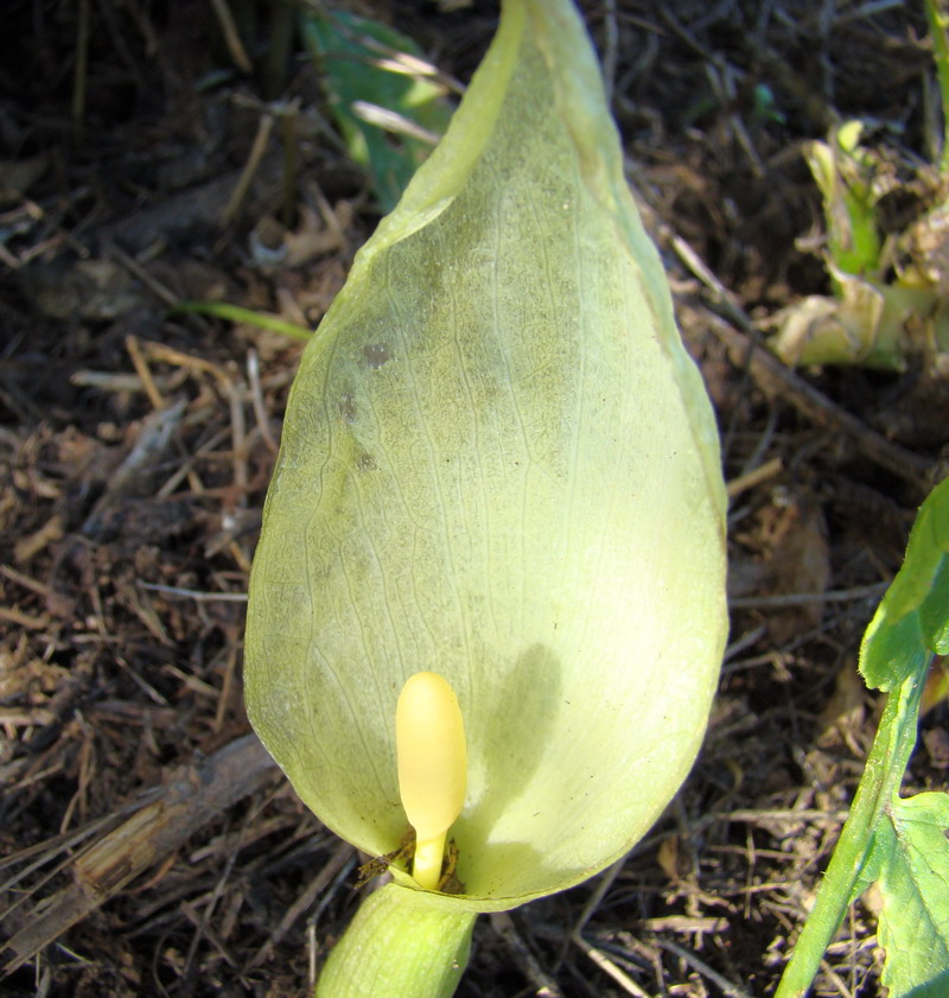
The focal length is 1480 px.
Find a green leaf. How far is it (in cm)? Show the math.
Pixel: (379, 96)
Edge pixels: (336, 11), (412, 175)
Size in pixels = √((412 - 336)² + (175 - 11)²) = 181 px
Physical size ≈ 4.4 cm
Depth = focal length · physical size / size in pixels = 1480 · 4.4 / 181 = 36.0 cm
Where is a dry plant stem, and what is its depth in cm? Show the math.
Pixel: (819, 405)
Edge pixels: (707, 317), (925, 481)
Size in pixels = √((925 - 707)² + (481 - 317)²) = 273 px
Physical size ≈ 6.1 cm
Depth = focal length · physical size / size in pixels = 1480 · 6.1 / 273 = 33.1 cm
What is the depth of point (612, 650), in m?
0.26
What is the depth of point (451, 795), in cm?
24.2
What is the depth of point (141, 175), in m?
0.37
